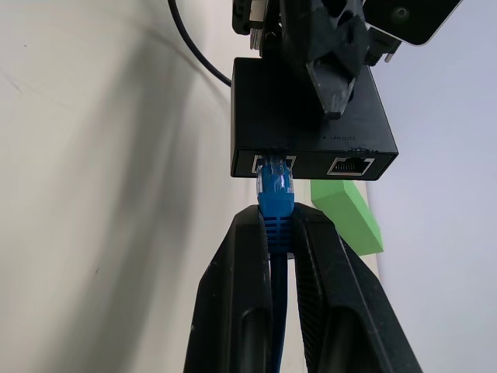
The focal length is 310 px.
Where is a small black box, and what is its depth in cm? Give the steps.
Location: (275, 118)
Edges: (231, 117), (387, 122)
Span in pixels = sqrt((387 - 231)^2 + (122 - 117)^2) = 156 px
Real span: about 5.5 cm
Distance from the camera = focal length * real span / span in pixels = 310 * 5.5 / 156 = 10.9 cm
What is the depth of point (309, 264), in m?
0.068
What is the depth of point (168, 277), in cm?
17.0
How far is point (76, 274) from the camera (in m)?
0.127
